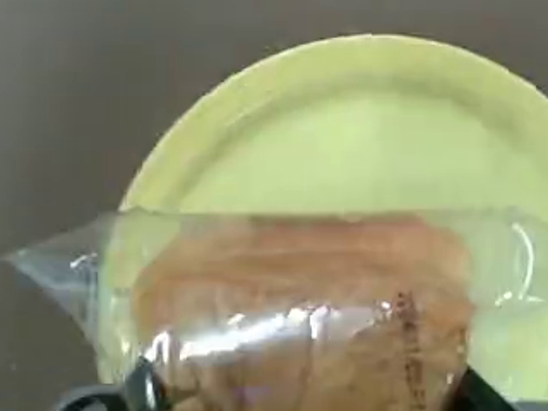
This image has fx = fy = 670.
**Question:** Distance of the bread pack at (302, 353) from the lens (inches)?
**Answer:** 4.5 inches

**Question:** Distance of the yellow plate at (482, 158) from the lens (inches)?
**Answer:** 9.4 inches

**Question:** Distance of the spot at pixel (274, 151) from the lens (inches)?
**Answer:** 9.3 inches

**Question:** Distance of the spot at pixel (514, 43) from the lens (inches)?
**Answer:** 9.8 inches

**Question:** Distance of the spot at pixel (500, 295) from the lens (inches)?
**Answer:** 9.4 inches

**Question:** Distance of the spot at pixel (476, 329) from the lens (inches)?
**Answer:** 9.4 inches

